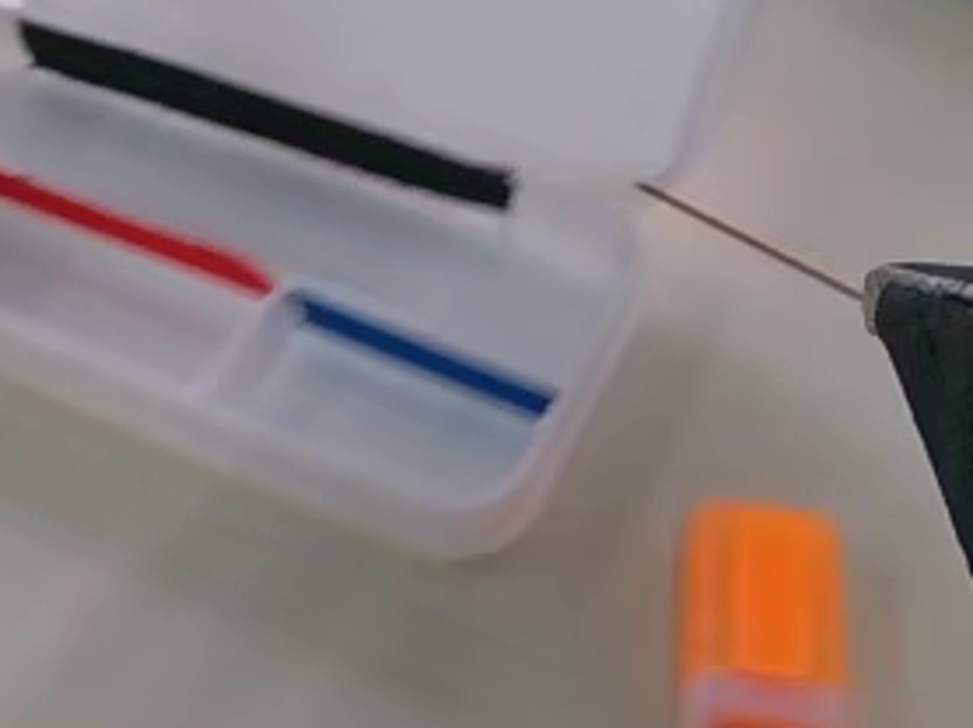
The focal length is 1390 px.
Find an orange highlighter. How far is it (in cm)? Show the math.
Location: (771, 694)
Edges: (680, 708), (845, 708)
Apparent span = 845 - 680 = 165 px
True span ≈ 2.8 cm
Distance from the camera = focal length × true span / apparent span = 1390 × 2.8 / 165 = 23.6 cm
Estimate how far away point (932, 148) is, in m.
0.35
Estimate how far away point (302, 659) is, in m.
0.24
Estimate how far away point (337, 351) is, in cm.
29.0
